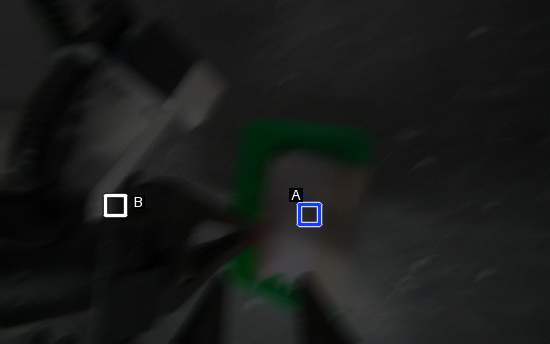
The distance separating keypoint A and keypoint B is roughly 11 centimetres.
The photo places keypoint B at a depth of 9 centimetres.
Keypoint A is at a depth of 13 centimetres.
